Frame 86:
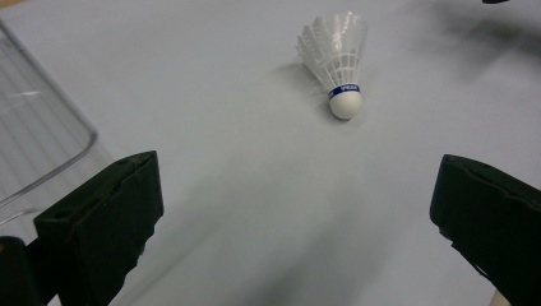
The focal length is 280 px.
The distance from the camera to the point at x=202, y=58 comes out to 27cm.
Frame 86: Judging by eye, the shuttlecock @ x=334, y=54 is 22cm from the camera.
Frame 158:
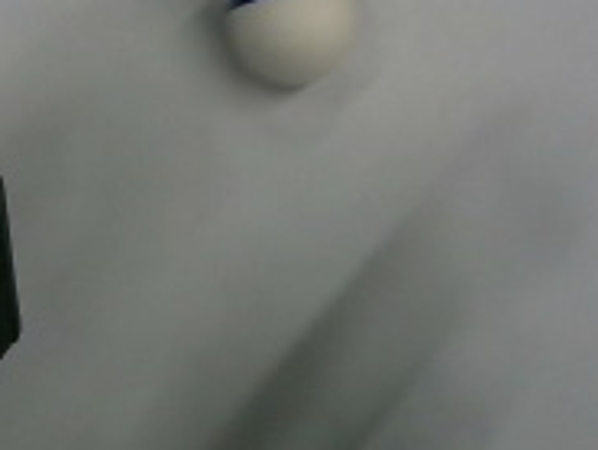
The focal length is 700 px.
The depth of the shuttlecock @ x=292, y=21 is 13cm.
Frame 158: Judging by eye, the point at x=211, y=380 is 15cm from the camera.
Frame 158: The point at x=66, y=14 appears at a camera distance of 15cm.
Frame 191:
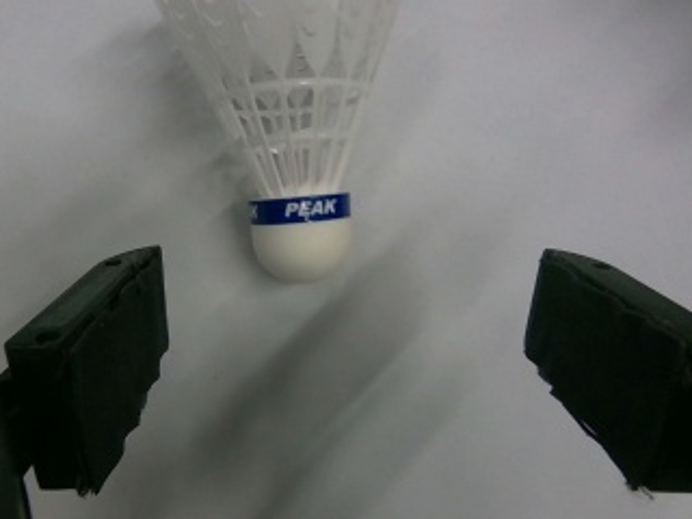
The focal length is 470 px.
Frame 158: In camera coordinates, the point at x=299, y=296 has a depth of 15cm.
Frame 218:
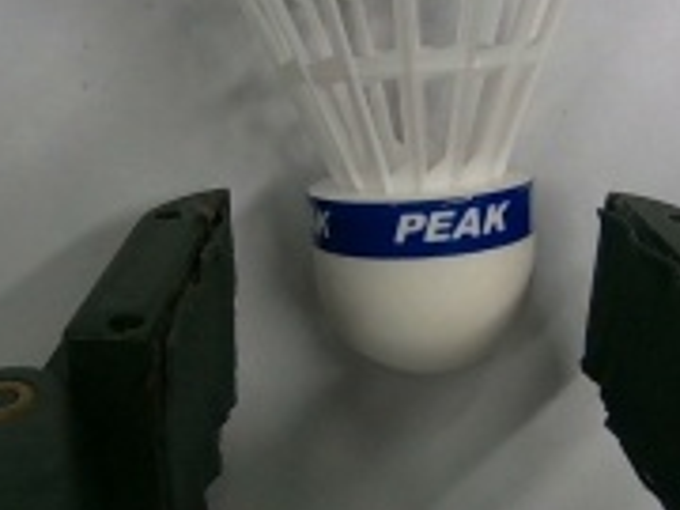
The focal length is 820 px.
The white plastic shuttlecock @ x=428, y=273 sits 8cm from the camera.
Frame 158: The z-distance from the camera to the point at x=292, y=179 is 15cm.
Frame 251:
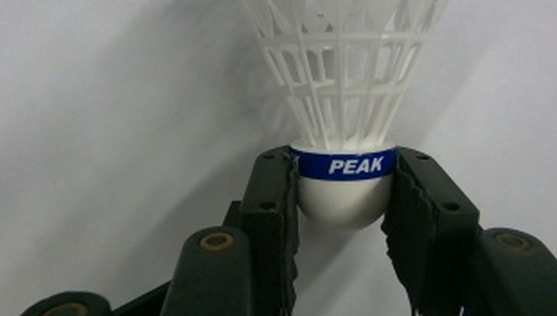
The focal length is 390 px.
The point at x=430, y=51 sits 13cm from the camera.
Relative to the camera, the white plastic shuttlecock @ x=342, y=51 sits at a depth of 8cm.
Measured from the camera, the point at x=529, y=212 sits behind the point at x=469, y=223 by 6cm.
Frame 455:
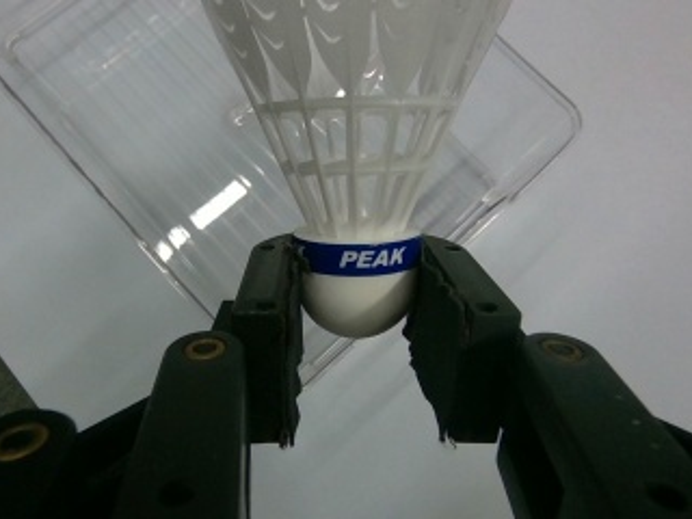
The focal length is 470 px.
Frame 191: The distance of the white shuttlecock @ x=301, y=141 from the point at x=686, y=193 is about 14cm.
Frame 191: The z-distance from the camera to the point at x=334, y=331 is 14cm.
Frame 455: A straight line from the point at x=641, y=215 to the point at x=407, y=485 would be 19cm long.
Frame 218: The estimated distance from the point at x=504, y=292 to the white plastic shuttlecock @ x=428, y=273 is 1cm.
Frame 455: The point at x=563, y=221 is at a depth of 26cm.
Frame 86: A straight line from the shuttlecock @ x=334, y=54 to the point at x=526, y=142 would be 18cm long.
